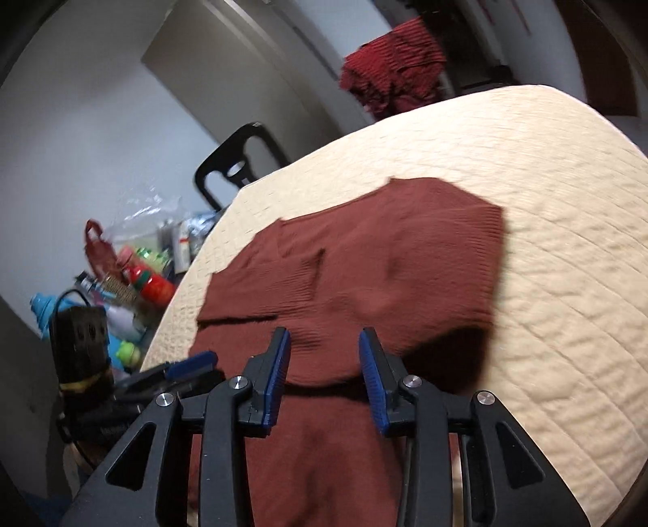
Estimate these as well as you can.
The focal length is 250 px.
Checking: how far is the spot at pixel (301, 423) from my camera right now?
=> 14.4 cm
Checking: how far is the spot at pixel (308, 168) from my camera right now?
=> 47.0 cm
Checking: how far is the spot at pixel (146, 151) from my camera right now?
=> 82.2 cm
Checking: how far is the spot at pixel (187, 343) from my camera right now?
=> 30.2 cm
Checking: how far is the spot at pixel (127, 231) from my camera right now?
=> 45.8 cm
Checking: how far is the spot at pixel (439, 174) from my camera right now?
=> 23.0 cm
